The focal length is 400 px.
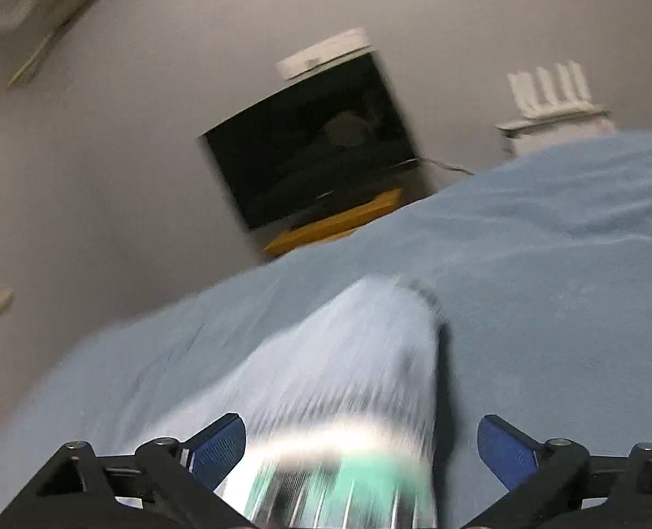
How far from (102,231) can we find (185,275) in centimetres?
54.5

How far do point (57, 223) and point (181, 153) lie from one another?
0.80m

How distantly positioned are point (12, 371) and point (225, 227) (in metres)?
1.18

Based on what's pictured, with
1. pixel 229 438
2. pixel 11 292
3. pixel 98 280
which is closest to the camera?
pixel 229 438

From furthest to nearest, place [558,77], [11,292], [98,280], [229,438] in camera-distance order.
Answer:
[98,280] → [11,292] → [558,77] → [229,438]

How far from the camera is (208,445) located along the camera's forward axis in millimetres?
98

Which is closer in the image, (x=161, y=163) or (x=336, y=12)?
(x=336, y=12)

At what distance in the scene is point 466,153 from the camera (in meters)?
1.27

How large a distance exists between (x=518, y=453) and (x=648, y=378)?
250 mm

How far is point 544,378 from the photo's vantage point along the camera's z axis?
28.8 centimetres

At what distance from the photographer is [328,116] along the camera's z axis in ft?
4.16

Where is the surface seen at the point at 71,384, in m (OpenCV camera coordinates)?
(-0.505, 0.212, 0.646)

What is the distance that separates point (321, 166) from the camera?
132.4 cm

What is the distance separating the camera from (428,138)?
1.30m

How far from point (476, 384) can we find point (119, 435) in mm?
433

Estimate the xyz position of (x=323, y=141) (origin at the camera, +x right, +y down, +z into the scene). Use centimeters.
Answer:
(-1.4, -41.2, 129.7)

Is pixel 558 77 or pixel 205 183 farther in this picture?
pixel 205 183

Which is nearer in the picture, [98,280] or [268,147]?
[268,147]

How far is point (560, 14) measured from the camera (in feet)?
3.27

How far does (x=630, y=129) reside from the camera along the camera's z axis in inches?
40.53

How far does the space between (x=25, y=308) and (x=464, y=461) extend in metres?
1.93

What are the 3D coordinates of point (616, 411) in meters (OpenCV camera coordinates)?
(0.216, 0.102, 0.225)

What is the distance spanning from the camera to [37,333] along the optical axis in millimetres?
1499
